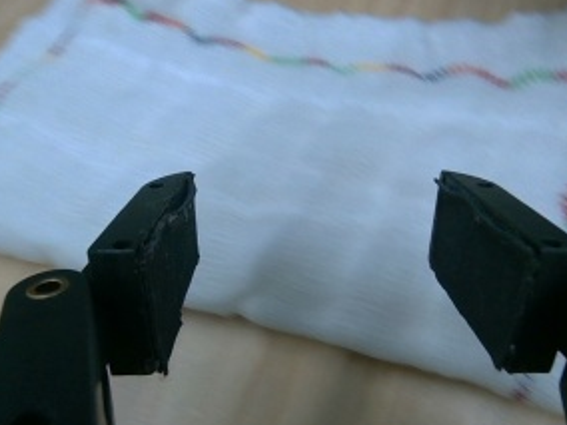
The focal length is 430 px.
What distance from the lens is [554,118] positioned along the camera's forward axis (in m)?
0.165

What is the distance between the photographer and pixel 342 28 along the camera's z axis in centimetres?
19.8

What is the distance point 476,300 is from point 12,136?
0.195 meters

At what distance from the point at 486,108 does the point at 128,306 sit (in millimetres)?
154

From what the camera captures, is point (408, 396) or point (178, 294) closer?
point (178, 294)

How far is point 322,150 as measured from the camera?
0.166 meters

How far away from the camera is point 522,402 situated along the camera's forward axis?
12.3 cm

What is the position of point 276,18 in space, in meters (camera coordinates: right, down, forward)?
(-0.003, -0.092, 0.206)

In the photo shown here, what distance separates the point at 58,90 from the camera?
0.652ft

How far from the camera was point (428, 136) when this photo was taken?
166 millimetres

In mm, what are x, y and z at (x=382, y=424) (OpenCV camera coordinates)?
(29, 61, 124)

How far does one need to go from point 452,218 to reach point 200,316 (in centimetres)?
9.0

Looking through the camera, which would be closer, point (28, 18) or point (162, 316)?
point (162, 316)

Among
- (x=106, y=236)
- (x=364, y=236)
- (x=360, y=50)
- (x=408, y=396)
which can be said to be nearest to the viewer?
(x=106, y=236)

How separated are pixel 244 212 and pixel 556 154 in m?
0.116

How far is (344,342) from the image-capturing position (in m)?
0.135

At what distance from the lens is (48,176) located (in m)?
0.178

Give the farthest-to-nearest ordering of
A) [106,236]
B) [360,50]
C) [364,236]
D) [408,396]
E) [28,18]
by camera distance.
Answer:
[28,18]
[360,50]
[364,236]
[408,396]
[106,236]

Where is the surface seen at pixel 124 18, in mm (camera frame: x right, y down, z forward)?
(-79, -97, 217)

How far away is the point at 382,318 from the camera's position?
136 millimetres

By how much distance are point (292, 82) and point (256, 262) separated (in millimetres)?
83

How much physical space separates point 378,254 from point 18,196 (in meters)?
0.143

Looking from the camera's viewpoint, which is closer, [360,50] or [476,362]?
[476,362]
